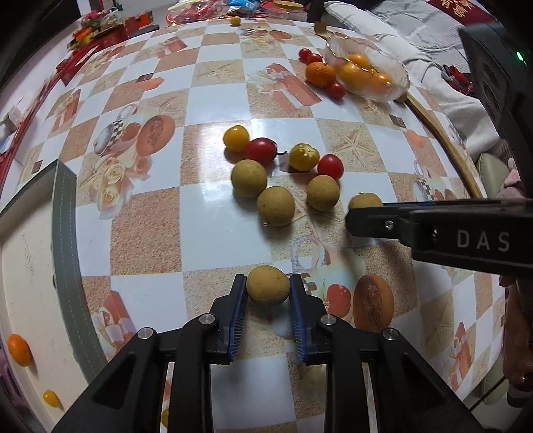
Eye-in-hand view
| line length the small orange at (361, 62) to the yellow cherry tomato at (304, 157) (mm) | 215 |
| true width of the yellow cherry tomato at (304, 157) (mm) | 22 |
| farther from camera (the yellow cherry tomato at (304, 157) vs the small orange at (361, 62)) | small orange |
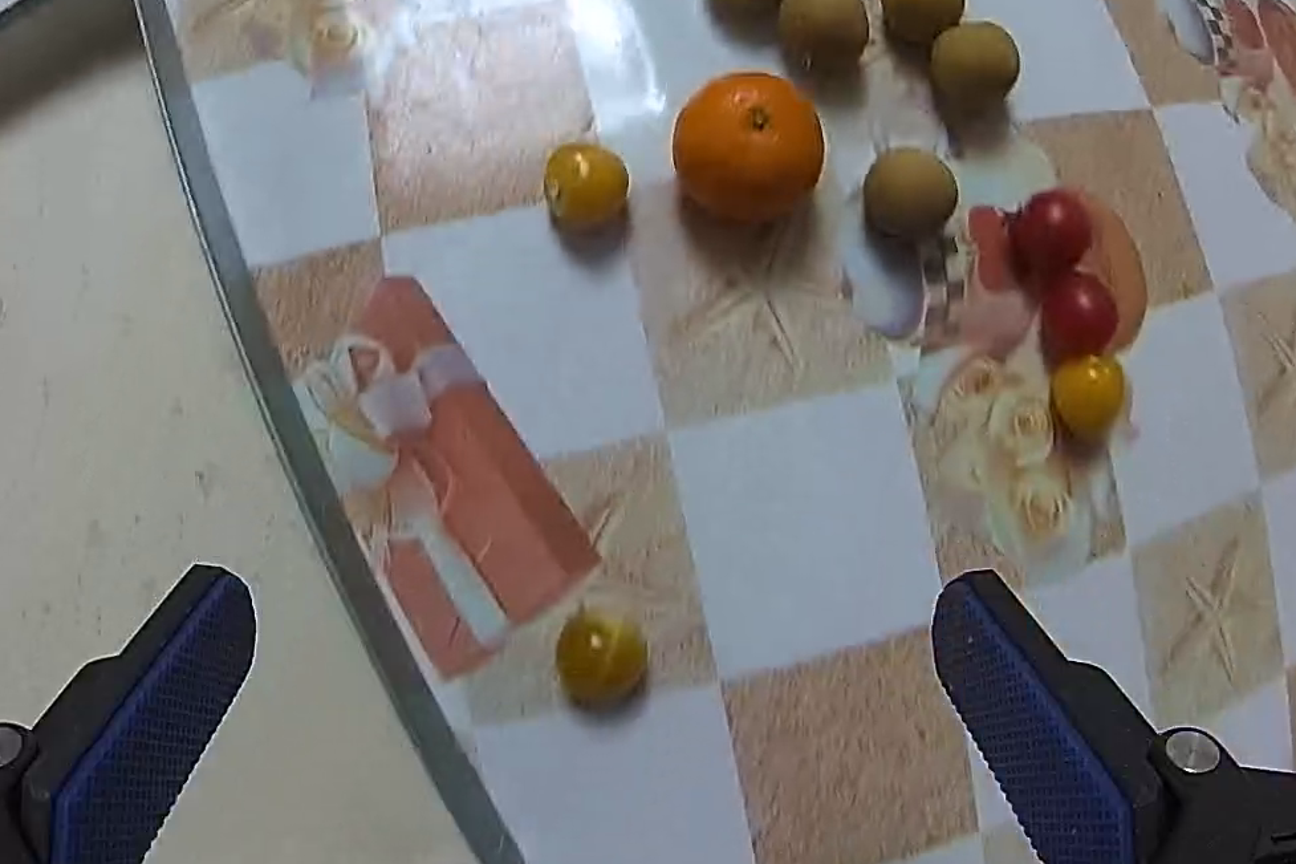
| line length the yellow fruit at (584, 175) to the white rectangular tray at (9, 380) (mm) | 184 |
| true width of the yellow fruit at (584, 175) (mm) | 21 |
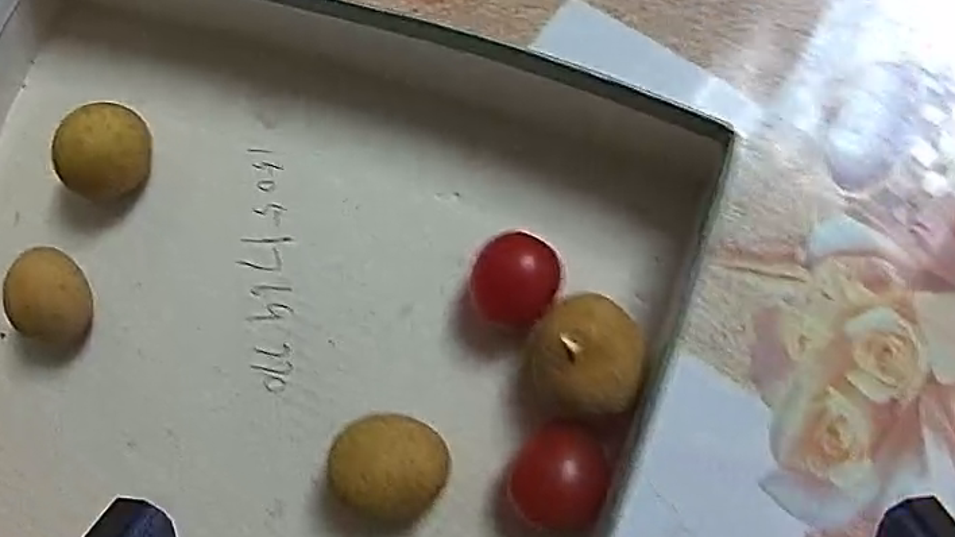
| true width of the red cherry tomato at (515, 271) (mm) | 20 |
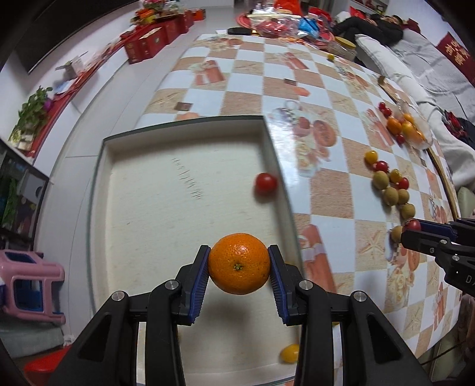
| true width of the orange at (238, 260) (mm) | 36 |
